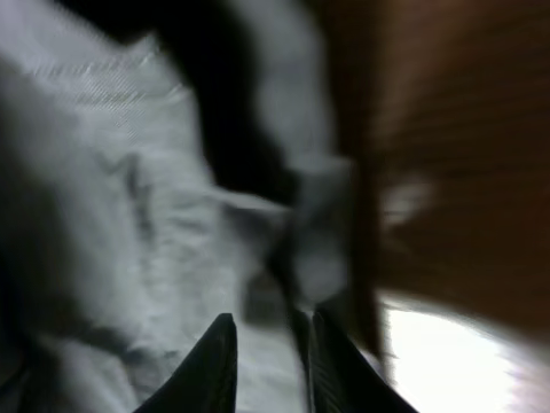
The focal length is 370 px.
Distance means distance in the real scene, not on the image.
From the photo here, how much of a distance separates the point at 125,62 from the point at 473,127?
0.329 feet

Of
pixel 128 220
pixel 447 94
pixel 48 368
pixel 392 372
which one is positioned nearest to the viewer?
pixel 447 94

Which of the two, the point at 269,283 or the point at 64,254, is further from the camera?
the point at 64,254

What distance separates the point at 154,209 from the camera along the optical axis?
12.8 centimetres

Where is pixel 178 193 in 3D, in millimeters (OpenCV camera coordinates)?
(-31, -4, 120)

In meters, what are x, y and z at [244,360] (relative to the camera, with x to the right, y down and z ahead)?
(-0.010, 0.053, 0.128)

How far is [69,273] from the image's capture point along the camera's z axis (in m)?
0.173

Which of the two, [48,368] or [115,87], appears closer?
[115,87]

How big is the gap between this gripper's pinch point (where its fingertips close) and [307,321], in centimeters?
2.0

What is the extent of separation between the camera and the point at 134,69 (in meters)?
0.114

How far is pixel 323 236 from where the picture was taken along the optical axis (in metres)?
0.102

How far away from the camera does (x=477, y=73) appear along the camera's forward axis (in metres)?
0.079

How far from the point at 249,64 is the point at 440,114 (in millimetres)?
49

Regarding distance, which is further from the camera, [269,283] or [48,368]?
[48,368]

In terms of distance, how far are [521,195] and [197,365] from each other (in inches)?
2.99

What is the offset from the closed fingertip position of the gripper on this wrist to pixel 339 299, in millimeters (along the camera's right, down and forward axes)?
(20, -8, 12)

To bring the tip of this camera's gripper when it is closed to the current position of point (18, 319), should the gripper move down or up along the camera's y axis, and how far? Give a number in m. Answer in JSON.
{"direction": "down", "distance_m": 0.028}

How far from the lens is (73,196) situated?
155 millimetres

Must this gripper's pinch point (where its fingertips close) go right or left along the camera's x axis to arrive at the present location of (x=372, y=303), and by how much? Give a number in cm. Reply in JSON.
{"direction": "right", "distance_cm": 2.9}

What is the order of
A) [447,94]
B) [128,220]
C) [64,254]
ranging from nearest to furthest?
[447,94], [128,220], [64,254]

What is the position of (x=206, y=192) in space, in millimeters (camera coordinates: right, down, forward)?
(-21, -4, 114)

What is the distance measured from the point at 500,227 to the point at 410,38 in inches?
1.87

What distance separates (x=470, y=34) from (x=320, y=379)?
0.079m

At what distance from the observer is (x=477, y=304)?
0.092 m

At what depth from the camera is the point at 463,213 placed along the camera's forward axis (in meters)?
0.088

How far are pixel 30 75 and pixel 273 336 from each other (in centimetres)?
13.4

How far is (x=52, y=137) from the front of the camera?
14.9cm
